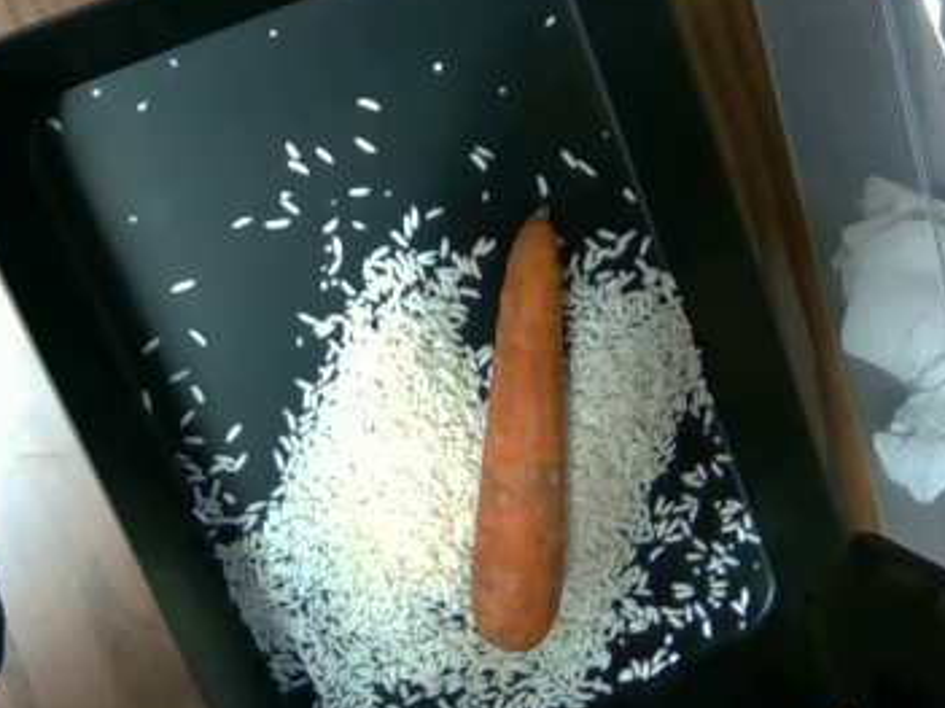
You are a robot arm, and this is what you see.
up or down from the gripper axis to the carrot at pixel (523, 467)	down
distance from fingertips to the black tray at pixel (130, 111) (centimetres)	19.4
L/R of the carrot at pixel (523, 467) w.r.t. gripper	right
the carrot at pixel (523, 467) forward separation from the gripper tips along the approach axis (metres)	0.134
